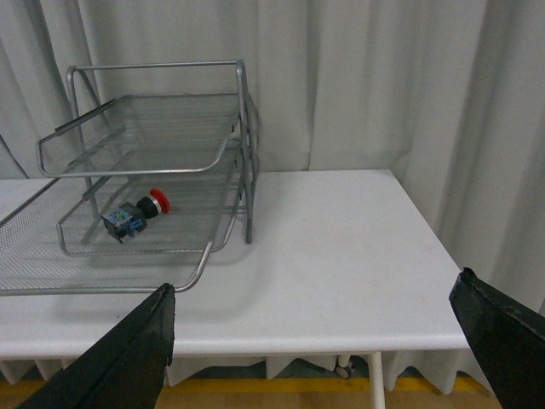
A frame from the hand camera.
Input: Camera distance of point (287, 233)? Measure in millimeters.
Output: 589
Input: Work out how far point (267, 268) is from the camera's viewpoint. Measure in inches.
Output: 20
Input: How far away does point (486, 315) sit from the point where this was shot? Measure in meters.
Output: 0.08
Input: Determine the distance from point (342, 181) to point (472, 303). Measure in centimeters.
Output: 67
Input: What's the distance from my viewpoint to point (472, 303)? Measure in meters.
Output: 0.09
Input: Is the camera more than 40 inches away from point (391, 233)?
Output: no
